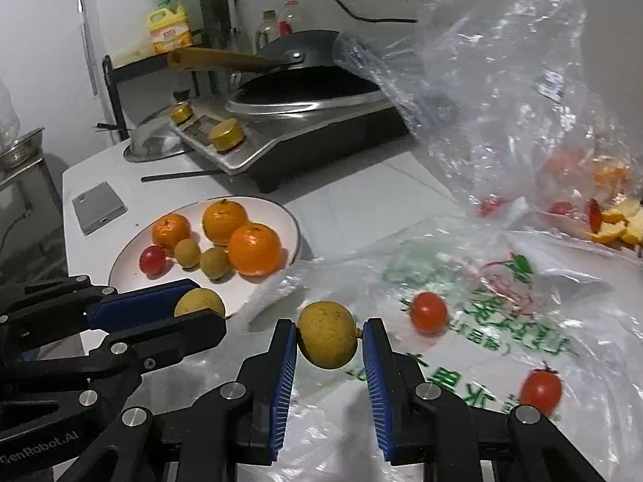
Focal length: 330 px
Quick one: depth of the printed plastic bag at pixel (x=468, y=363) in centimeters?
19.4 centimeters
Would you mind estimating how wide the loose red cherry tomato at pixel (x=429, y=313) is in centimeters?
2.7 centimeters
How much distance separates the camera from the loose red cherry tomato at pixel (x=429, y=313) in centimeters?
20.8 centimeters
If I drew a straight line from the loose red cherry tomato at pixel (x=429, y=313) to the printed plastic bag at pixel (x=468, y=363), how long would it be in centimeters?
4.4 centimeters
